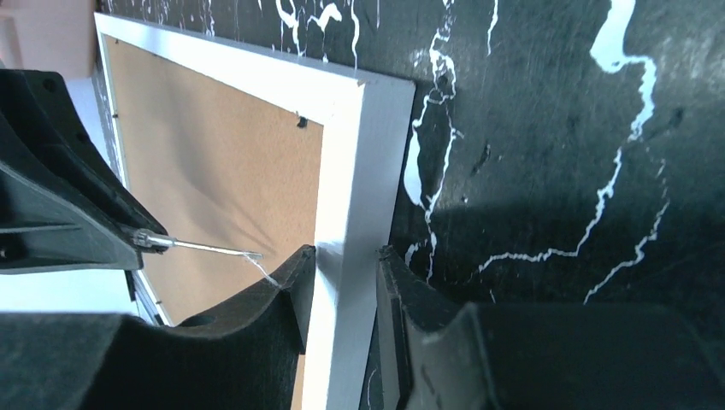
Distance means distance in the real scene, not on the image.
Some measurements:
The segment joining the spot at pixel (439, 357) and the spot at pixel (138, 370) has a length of 3.5 centimetres.
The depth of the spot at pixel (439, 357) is 4.8 centimetres.
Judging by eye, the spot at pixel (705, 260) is 8.0 centimetres from the camera.
